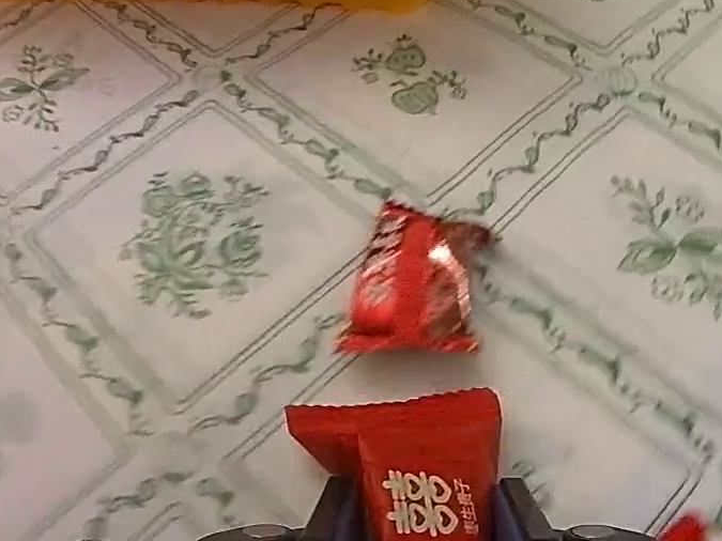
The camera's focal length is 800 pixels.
In a depth image where larger numbers mean farther from the camera, which would have the smaller value, the red packet @ 415,516 or the loose foil candy @ 415,282? Answer in JSON. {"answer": "the red packet"}
Using a heat-style depth colormap where near is light and far is dark, would the loose foil candy @ 415,282 or the red packet @ 415,516 be the darker patch? Answer the red packet @ 415,516 or the loose foil candy @ 415,282. Answer in JSON. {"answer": "the loose foil candy"}
